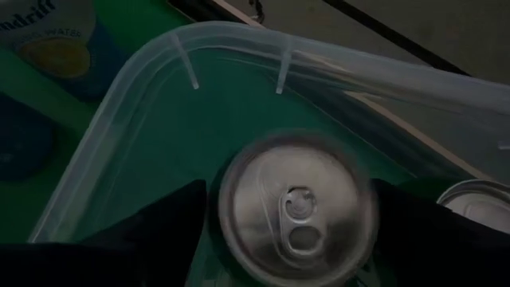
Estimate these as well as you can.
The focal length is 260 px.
I need to move sideways to line up with the soda can at (294,209), and the move is 0.2 cm right.
